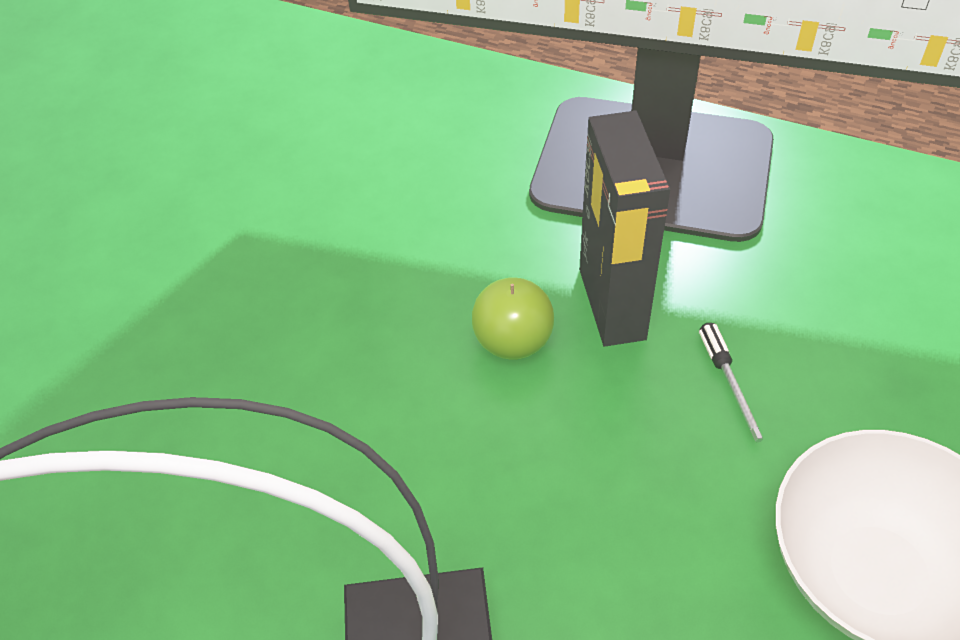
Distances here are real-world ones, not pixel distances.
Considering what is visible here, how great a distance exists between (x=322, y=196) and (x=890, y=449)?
554 mm

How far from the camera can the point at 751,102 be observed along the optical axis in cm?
198.3

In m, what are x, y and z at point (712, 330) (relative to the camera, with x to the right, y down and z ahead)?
(0.191, 0.009, 0.780)

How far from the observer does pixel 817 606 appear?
58.9cm

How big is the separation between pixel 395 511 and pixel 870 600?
13.24 inches

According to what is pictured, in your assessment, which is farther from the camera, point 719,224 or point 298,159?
point 298,159

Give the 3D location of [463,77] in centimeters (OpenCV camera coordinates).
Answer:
(-1.8, -26.5, 103.6)

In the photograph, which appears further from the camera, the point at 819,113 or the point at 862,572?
the point at 819,113

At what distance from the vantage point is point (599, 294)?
0.78m

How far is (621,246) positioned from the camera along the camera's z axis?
700 millimetres

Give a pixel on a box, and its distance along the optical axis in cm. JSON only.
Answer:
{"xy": [621, 226], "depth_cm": 68.4}

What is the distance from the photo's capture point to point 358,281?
85.1cm

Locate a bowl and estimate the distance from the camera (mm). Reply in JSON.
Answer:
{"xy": [875, 534], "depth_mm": 672}

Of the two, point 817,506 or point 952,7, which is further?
point 952,7

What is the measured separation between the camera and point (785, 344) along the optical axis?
78.7cm

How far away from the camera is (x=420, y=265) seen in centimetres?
86.0

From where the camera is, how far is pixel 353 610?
610 mm

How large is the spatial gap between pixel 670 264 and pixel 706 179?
4.33 inches

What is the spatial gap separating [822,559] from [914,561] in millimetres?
63
